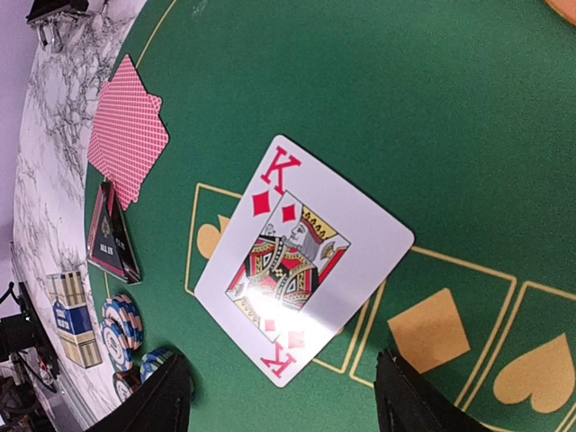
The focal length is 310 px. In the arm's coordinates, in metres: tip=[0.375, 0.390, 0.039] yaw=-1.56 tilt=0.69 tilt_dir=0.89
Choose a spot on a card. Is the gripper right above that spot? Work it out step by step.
Card: pixel (301, 257)
Where the gripper would land: (314, 345)
Offset right in the image ≈ -0.006 m
Offset up in the image ≈ 0.035 m
Image right, in the arm's axes = (cos(yaw), sin(yaw)) = (cos(-1.56), sin(-1.56)) = (0.011, -1.000)
Image up, in the arm's axes = (-sin(yaw), cos(yaw)) = (1.000, 0.011)
Move = offset right * image right + offset up * image up = -0.006 * (0.011, -1.000) + 0.035 * (1.000, 0.011) = (0.035, 0.006) m
Goal = tip + move = (0.375, 0.390) + (0.035, 0.006) = (0.410, 0.396) m
Distance to move = sqrt(0.035^2 + 0.006^2) = 0.036 m
Lined up (within 0.02 m)? 0.036 >= 0.02, so no
